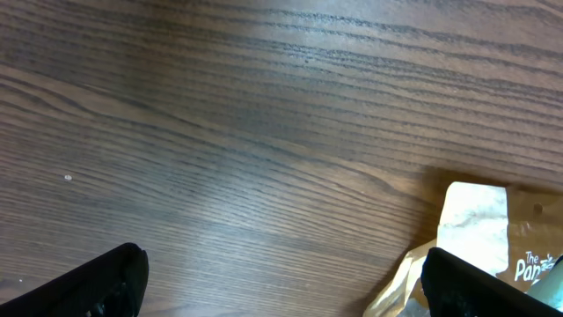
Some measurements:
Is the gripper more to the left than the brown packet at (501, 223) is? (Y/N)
Y
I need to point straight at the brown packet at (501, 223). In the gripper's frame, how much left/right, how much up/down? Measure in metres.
right 0.141 / down 0.044
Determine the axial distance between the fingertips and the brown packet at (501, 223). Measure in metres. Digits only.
0.074
